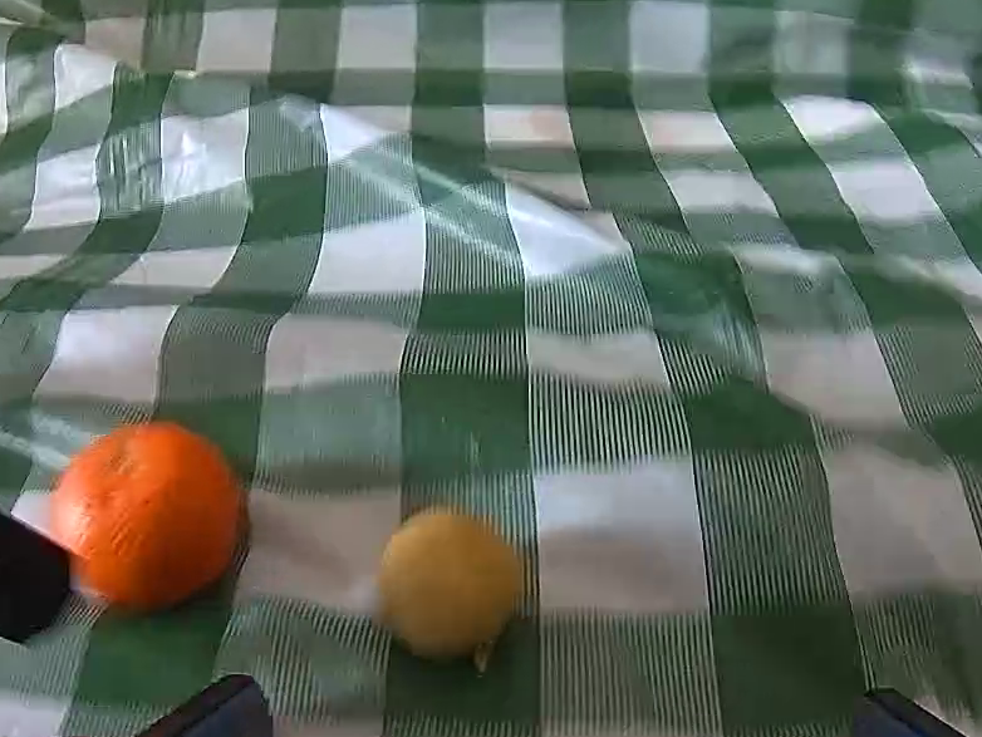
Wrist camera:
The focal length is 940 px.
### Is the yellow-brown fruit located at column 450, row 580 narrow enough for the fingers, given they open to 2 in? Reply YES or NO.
YES

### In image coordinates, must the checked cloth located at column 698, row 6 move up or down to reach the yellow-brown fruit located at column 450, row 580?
Down

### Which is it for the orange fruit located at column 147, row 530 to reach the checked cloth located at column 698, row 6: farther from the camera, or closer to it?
Farther

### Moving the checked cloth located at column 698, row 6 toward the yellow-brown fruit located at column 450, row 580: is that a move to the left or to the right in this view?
Left

